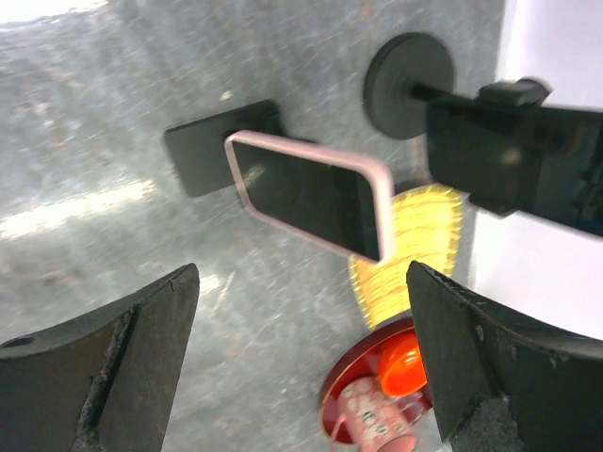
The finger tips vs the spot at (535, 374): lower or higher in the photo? higher
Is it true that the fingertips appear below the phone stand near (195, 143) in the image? yes
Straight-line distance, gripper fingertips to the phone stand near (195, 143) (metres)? ~0.243 m
